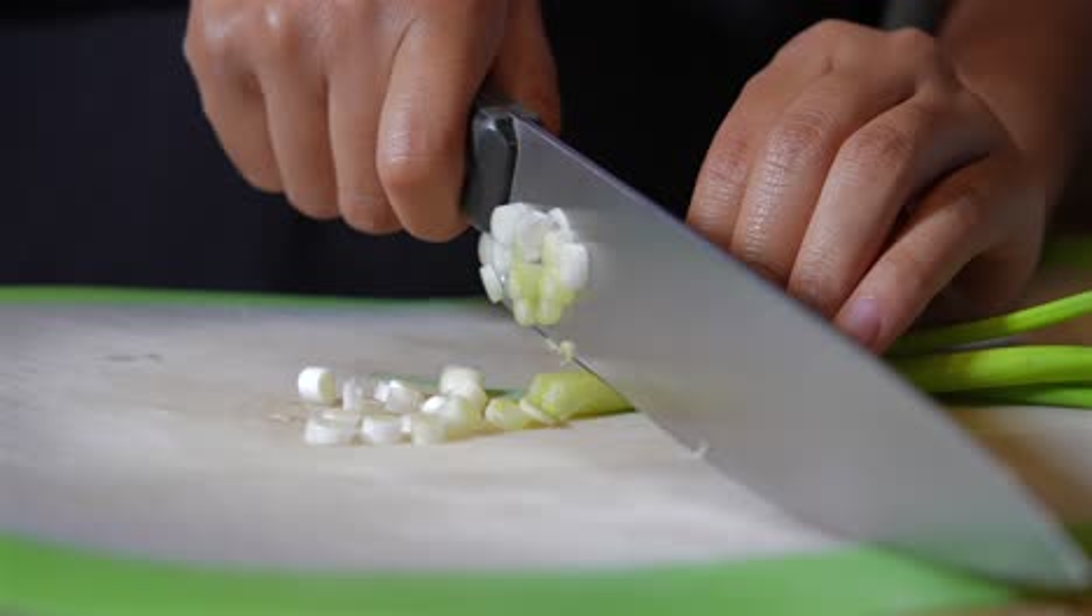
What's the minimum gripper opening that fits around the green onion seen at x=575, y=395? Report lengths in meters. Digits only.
0.011
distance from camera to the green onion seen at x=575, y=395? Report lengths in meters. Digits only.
0.542
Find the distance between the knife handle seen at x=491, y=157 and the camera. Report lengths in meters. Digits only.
0.566
